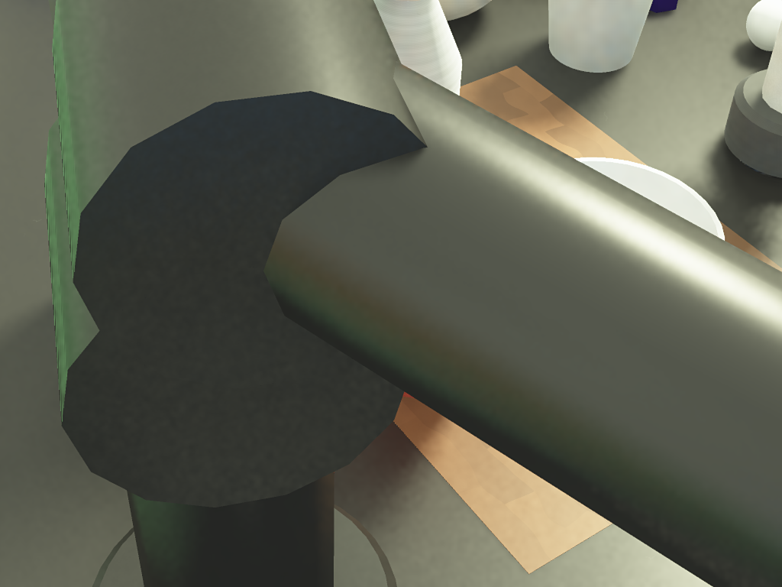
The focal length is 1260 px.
depth from camera for the spot at (704, 382)
Use m. Tell me briefly. Answer: In this image, the depth of the spot at (704, 382) is roughly 0.249 metres.
depth from camera for the spot at (314, 312)
Use m. Tell me briefly. Answer: In this image, the depth of the spot at (314, 312) is roughly 0.287 metres.
depth from camera for the spot at (232, 586)
Use m. Tell me briefly. Answer: In this image, the depth of the spot at (232, 586) is roughly 0.394 metres.
